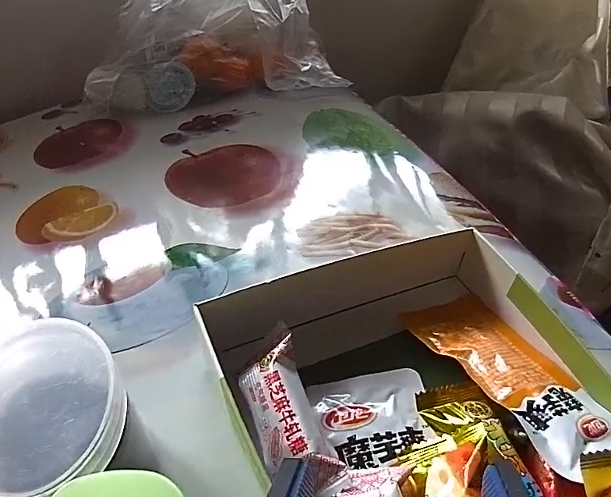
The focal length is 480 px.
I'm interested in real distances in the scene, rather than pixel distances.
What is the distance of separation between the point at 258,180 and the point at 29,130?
0.866 feet

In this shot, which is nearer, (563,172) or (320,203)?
(320,203)

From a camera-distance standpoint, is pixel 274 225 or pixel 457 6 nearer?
pixel 274 225

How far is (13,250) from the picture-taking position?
0.28 meters

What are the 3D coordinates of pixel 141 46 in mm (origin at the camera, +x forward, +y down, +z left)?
(384, -183, 149)

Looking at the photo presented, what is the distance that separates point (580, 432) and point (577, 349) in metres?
0.04

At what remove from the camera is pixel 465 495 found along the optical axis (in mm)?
137

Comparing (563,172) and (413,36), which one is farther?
(413,36)

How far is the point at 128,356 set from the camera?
21.8cm

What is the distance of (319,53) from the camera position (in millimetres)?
430

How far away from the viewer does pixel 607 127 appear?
490 millimetres

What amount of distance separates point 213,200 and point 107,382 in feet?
0.62

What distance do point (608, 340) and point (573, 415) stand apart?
0.301 ft

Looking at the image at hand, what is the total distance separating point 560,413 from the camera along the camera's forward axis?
0.542ft

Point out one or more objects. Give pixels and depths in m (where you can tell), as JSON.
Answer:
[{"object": "clear tub", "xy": [35, 424]}, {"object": "box", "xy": [335, 288], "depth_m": 0.221}]

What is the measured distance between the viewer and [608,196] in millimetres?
513

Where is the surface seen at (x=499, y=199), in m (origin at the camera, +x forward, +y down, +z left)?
(0.543, -0.065, -0.227)

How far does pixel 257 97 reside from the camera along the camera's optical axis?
43.9 cm
